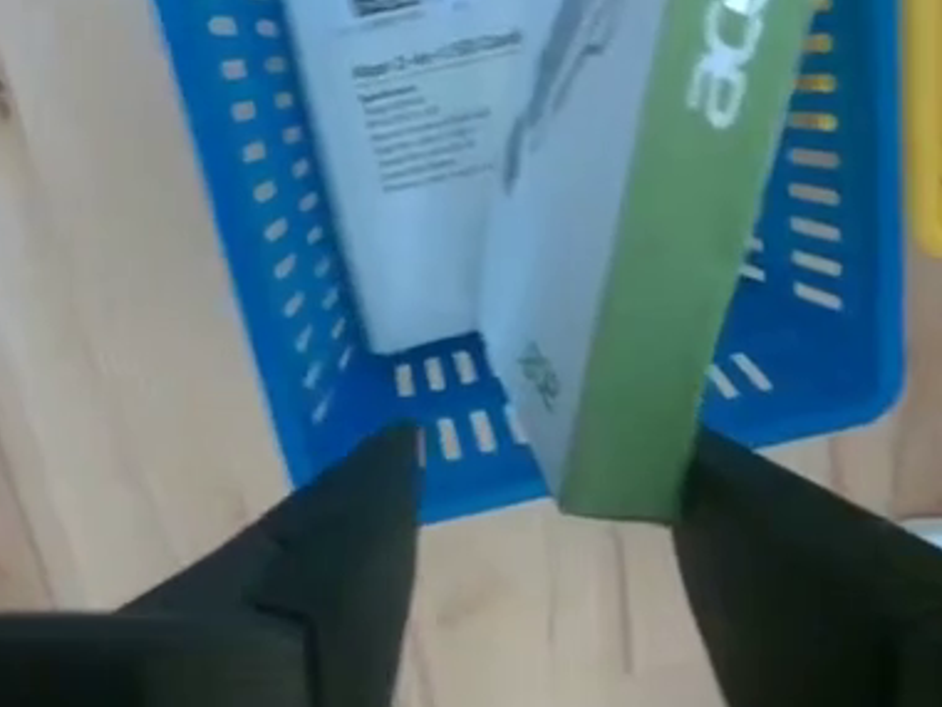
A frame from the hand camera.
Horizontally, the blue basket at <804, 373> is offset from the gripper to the right.
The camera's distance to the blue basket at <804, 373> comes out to one hundred fifty-four millimetres.
